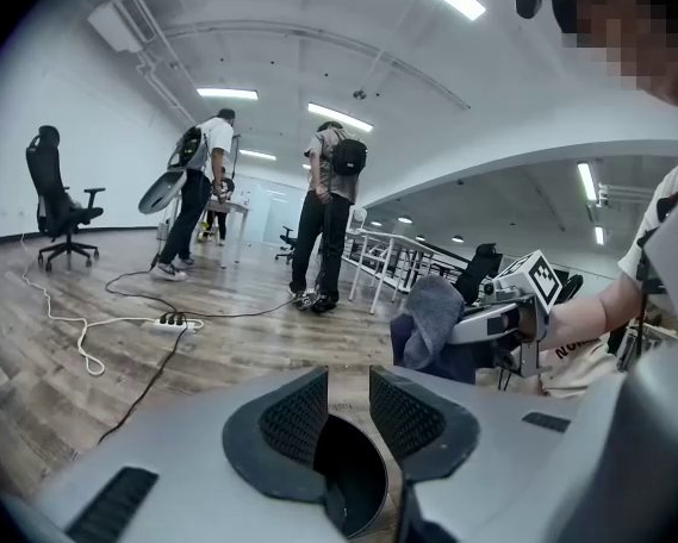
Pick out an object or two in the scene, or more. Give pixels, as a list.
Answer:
- bin (359, 487)

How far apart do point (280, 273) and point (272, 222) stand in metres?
2.997

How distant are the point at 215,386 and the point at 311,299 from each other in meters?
0.918

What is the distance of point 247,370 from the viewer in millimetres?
623

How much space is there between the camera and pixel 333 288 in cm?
148.8

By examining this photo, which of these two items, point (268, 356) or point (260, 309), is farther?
point (260, 309)

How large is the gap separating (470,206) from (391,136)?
2.516 metres

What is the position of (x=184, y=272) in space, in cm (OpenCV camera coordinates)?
(-149.4, -0.7, 145.1)

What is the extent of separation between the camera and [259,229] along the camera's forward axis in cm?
486.4

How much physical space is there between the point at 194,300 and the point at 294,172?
480.4cm

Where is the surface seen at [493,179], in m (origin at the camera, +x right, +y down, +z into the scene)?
(2.926, -1.814, 2.559)

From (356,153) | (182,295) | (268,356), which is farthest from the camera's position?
(356,153)

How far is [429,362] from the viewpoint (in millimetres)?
164

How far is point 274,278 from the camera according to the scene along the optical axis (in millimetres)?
2141

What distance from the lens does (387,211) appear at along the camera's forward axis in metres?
4.965

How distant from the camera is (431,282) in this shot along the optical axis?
199 millimetres

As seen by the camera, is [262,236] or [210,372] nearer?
[210,372]

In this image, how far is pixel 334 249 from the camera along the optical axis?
1.472 metres
